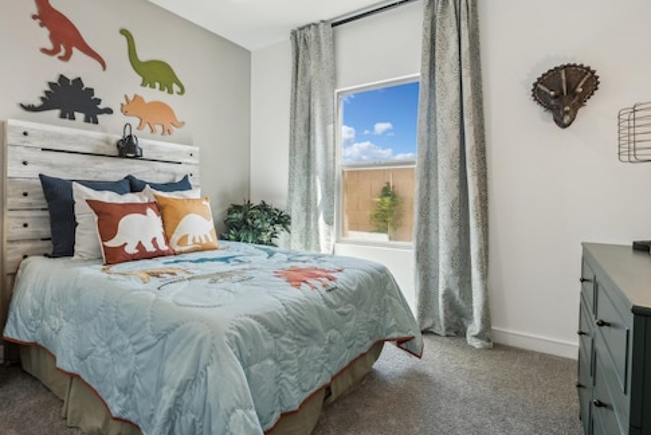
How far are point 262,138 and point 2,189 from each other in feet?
7.51

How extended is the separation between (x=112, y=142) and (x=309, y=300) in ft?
6.68

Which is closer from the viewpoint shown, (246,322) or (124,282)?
(246,322)

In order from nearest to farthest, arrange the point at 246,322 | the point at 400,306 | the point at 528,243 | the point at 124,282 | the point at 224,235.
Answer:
the point at 246,322 → the point at 124,282 → the point at 400,306 → the point at 528,243 → the point at 224,235

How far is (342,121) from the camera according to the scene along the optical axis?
11.2 ft

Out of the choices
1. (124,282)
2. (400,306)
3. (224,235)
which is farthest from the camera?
(224,235)

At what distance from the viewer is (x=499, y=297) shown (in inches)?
106

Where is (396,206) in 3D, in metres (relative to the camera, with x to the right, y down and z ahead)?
(0.62, -0.11, 3.22)

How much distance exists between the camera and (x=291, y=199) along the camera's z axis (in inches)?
137

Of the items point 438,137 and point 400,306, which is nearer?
point 400,306

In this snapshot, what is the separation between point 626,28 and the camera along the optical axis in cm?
222

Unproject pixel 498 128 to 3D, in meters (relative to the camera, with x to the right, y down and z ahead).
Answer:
(1.24, -0.65, 2.62)

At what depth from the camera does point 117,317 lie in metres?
1.36

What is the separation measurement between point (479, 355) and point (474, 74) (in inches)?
77.0

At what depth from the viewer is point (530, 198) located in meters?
2.56

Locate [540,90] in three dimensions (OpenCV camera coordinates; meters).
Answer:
(1.42, -0.85, 2.42)

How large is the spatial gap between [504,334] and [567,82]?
1.76 metres

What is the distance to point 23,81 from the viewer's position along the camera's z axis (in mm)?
2083

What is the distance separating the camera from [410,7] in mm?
2897

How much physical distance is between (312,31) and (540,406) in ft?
10.7

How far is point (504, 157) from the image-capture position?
8.61 feet

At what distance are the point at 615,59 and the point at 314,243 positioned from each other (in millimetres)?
2524

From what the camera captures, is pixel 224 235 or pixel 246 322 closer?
pixel 246 322
